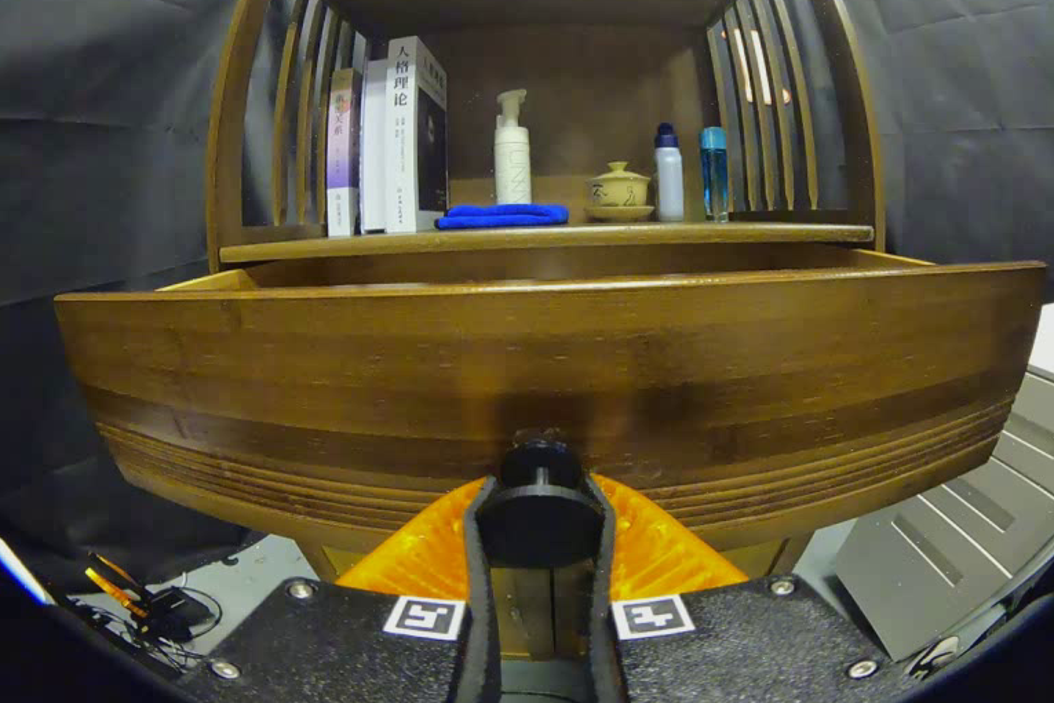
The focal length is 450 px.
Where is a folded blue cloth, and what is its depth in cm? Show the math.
Position in the image: (503, 217)
Edge pixels: (441, 218), (567, 214)
Span in pixels = √((567 - 441)² + (218 - 214)²) = 126 px
Actual span ≈ 14.0 cm
Distance = focal length · actual span / span in pixels = 450 · 14.0 / 126 = 50.0 cm
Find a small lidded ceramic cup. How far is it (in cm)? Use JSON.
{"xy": [619, 193], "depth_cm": 51.0}
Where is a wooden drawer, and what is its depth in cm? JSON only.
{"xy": [549, 372], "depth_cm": 14.7}
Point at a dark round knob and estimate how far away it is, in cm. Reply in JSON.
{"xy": [539, 509], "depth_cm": 11.7}
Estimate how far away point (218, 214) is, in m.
0.293
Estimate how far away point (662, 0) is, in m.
0.480
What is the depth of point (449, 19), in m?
0.540
